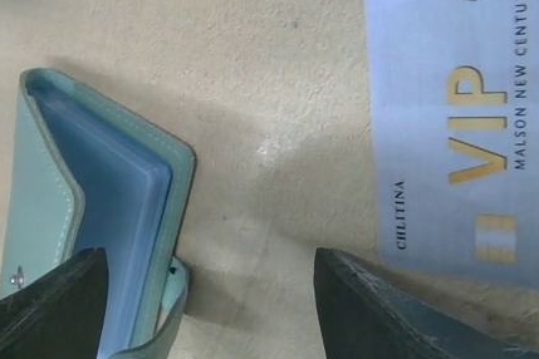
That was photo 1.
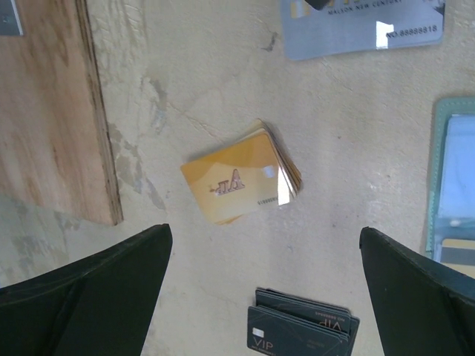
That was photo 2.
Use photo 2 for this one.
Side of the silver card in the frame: right.
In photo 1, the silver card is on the right.
